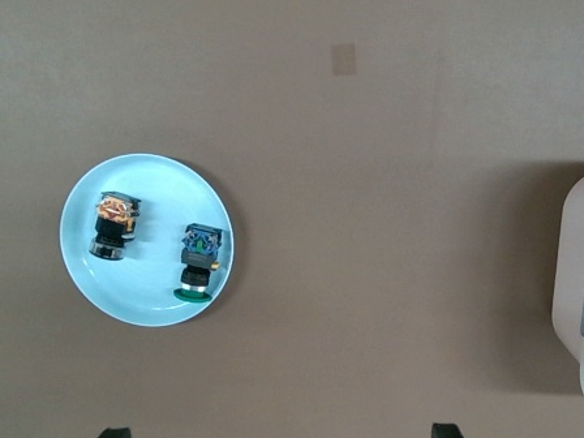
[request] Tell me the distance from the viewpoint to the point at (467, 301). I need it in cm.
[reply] 53.5 cm
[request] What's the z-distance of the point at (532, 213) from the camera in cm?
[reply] 51.4 cm
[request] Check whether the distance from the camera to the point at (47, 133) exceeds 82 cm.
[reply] No
